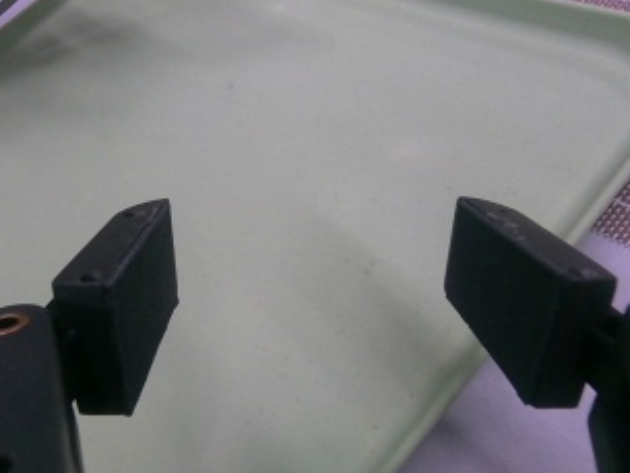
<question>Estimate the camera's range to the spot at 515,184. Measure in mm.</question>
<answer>~155 mm</answer>
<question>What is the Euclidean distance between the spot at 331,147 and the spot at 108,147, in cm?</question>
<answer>~12.0 cm</answer>
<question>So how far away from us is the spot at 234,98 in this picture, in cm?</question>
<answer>~21.7 cm</answer>
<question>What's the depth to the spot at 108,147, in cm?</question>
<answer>~22.3 cm</answer>
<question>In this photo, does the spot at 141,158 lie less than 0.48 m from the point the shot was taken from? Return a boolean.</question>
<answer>True</answer>
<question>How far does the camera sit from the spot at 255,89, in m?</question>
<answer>~0.216 m</answer>
